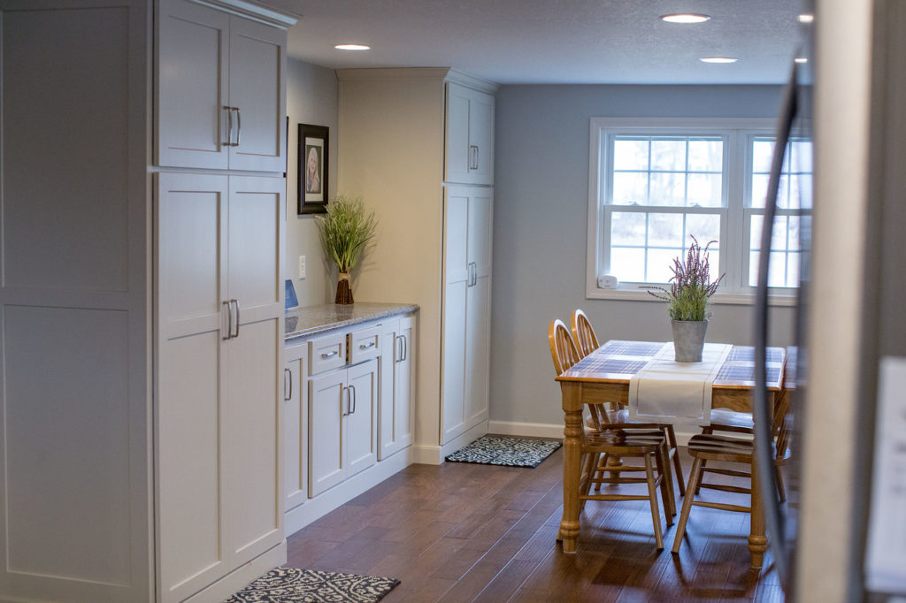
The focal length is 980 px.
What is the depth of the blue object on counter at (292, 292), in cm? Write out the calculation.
Opposite edges: (287, 279), (292, 308)
Actual size ≈ 15.5 cm
Apparent size = √((292 − 287)² + (308 − 279)²) = 29 px
Distance from the camera = focal length × actual size ÷ apparent size = 980 × 15.5 ÷ 29 = 523.8 cm
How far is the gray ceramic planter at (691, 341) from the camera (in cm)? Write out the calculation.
Opposite edges: (689, 320), (689, 362)
Actual size ≈ 19.2 cm
Apparent size = 362 − 320 = 42 px
Distance from the camera = focal length × actual size ÷ apparent size = 980 × 19.2 ÷ 42 = 448.0 cm
